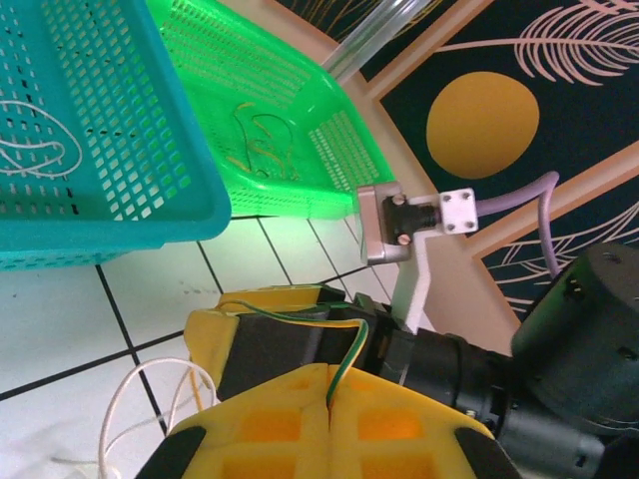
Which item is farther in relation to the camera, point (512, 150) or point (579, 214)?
point (512, 150)

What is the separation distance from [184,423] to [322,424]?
23 millimetres

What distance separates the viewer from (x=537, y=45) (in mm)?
609

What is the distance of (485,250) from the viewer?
676 millimetres

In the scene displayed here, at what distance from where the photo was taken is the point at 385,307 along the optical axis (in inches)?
8.52

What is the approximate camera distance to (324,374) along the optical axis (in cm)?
8.5

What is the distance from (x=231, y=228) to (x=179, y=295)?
11.1cm

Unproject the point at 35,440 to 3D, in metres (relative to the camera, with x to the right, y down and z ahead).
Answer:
(-0.154, 0.109, 0.213)

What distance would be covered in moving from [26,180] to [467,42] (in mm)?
667

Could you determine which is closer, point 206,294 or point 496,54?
point 206,294

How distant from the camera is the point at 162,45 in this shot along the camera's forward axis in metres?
0.306

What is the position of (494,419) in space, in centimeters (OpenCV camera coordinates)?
(7.9, 7.9, 17.5)

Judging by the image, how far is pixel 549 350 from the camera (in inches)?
6.34

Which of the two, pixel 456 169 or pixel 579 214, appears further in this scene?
pixel 456 169

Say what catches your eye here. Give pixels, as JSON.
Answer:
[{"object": "thin green-and-yellow cable", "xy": [351, 351]}]

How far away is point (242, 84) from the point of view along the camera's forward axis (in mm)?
546

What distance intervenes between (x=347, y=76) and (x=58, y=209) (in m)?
0.622

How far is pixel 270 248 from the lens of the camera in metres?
0.451
